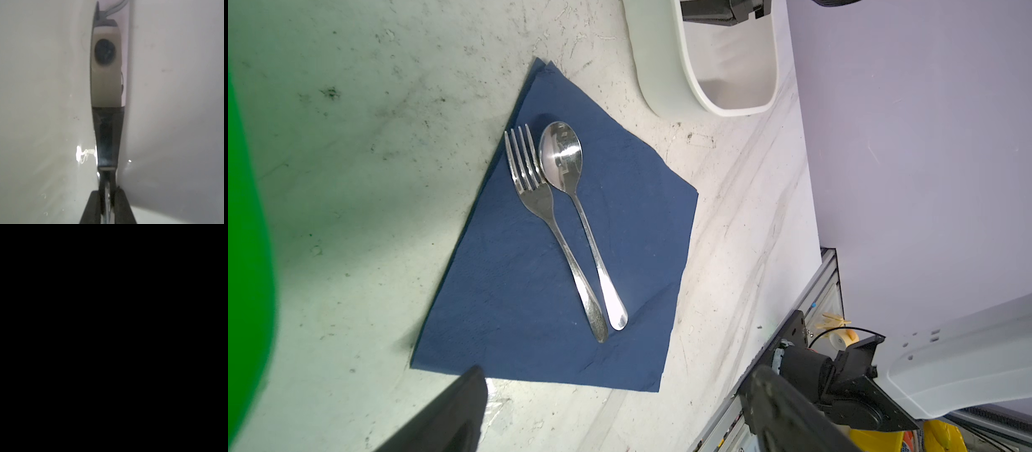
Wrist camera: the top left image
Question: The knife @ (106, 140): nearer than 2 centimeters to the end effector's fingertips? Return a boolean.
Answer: False

